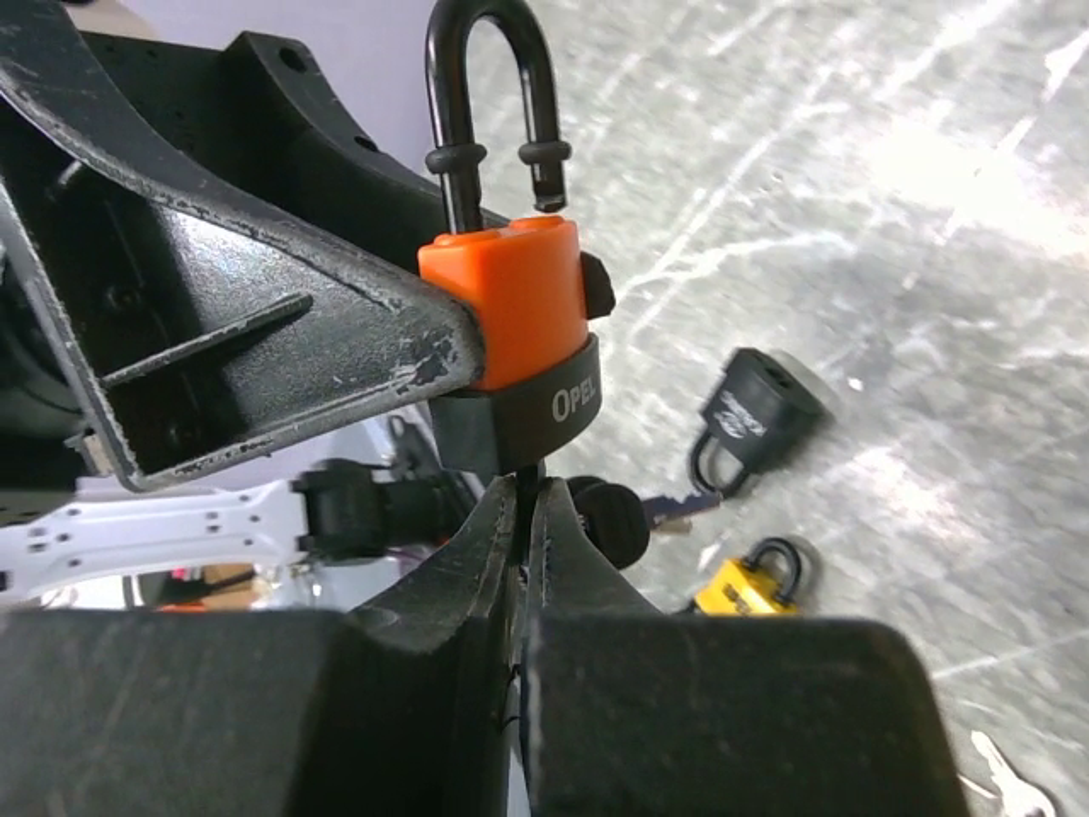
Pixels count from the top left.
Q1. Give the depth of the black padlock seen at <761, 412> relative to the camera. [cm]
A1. 35.6 cm

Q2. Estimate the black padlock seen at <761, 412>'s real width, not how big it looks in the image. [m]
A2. 0.052 m

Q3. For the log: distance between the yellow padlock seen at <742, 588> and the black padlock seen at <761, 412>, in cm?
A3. 9.7 cm

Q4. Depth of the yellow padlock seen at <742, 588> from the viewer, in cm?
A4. 36.6 cm

